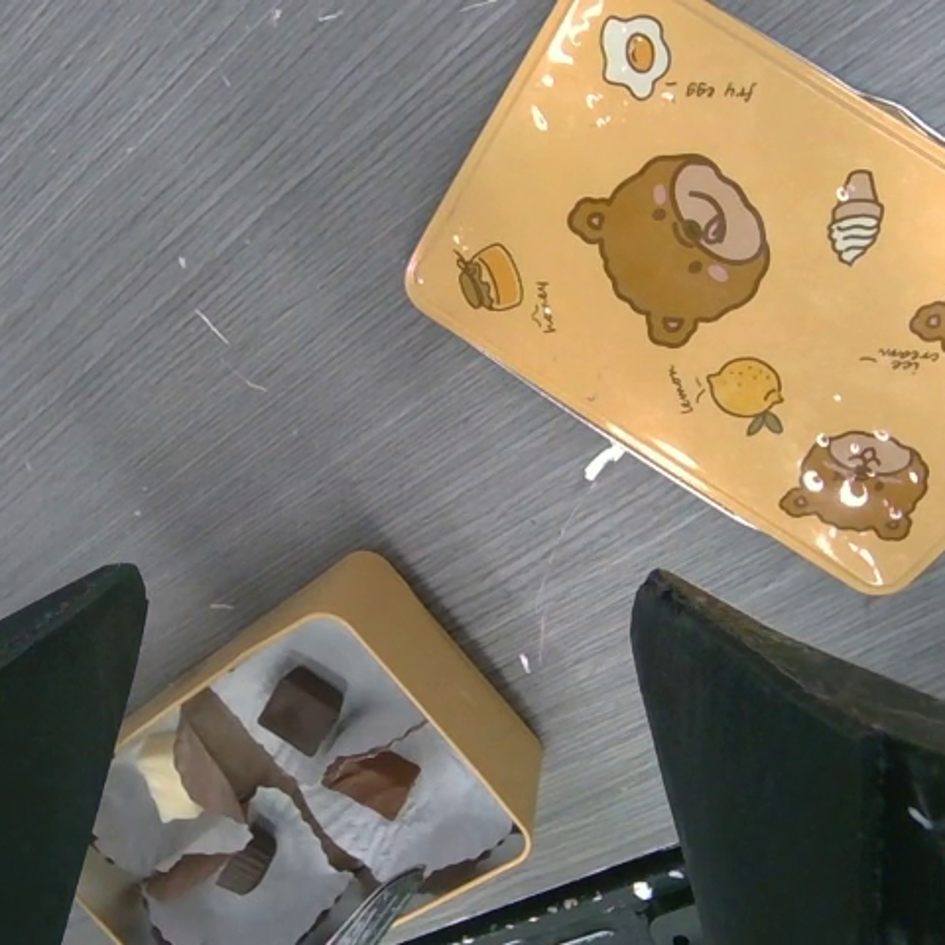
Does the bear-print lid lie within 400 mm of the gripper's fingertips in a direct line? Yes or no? yes
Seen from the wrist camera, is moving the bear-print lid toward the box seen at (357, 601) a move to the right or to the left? left
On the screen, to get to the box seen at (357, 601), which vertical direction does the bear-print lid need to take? down
